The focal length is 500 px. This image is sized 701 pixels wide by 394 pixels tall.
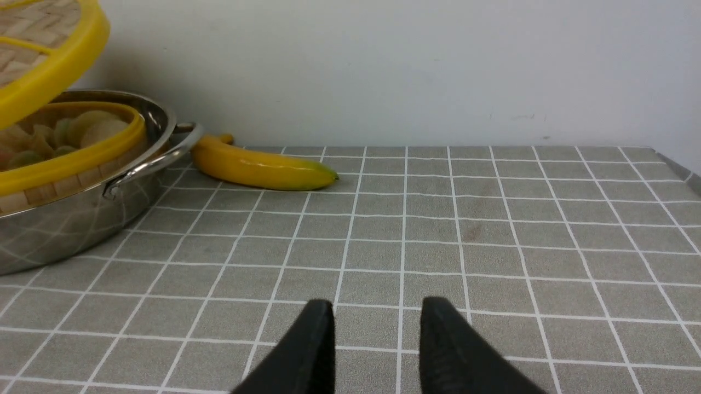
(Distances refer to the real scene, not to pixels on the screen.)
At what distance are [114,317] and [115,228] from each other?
0.358 ft

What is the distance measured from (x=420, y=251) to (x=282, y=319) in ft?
0.43

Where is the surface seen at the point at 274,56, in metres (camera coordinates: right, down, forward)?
(-0.097, -0.166, 0.554)

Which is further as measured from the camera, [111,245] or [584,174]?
[584,174]

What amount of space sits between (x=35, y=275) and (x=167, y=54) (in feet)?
0.92

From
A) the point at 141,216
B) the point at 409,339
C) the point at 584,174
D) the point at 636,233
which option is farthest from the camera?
the point at 584,174

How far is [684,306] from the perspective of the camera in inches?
13.76

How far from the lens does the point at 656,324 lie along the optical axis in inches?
13.22

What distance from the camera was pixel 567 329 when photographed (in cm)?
33.5

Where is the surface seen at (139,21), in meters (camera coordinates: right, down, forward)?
(-0.241, -0.202, 0.544)

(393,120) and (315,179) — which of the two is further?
(393,120)

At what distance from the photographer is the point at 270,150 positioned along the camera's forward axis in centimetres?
60.9

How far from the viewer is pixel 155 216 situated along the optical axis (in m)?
0.48

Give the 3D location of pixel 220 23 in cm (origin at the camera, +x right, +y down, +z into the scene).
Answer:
(-15.2, -19.7, 53.8)

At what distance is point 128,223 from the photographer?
0.47 meters

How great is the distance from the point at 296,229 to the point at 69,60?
220 mm

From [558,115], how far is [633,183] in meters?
0.11

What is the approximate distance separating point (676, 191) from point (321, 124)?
38.1cm

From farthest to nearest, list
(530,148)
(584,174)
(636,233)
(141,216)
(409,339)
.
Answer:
(530,148) → (584,174) → (141,216) → (636,233) → (409,339)

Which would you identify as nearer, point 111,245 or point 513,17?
point 111,245

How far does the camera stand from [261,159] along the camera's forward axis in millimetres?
499

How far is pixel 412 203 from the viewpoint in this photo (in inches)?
19.09

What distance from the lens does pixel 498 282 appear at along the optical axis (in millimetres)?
379
